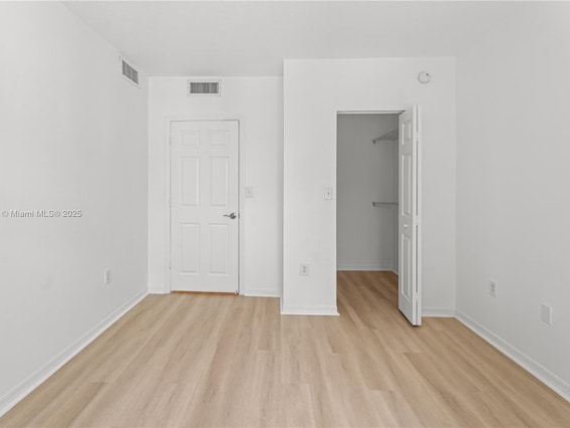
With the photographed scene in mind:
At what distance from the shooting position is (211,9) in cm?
242

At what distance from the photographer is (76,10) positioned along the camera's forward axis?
2.42 meters

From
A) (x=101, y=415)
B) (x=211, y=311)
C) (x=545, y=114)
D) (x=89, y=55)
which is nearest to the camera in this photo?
(x=101, y=415)

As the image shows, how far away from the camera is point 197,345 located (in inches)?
103

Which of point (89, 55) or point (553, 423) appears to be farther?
point (89, 55)

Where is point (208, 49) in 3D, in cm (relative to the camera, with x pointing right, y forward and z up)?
(-78, 313, 166)

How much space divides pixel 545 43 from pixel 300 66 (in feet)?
6.59

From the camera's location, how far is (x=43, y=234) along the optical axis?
2135 millimetres

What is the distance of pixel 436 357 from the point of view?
2508mm

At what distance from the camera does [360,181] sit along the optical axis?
5.40 meters

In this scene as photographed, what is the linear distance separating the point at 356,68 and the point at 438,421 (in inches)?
123

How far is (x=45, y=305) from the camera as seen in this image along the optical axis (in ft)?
7.05

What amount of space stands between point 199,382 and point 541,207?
2662 mm

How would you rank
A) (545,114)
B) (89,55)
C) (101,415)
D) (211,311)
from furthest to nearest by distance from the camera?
(211,311) → (89,55) → (545,114) → (101,415)

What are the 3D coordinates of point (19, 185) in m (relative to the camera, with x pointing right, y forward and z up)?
(-1.70, 1.94, 0.18)

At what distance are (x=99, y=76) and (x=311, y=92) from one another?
205cm

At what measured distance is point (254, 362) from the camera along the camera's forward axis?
236 centimetres

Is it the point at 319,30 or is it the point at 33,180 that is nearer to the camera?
the point at 33,180

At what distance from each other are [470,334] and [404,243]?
3.25 ft

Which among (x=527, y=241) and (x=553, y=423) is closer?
(x=553, y=423)

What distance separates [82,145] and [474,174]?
3543 mm

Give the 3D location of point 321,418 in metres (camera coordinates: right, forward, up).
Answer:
(0.20, 1.77, -1.15)

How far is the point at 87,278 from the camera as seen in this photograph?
104 inches
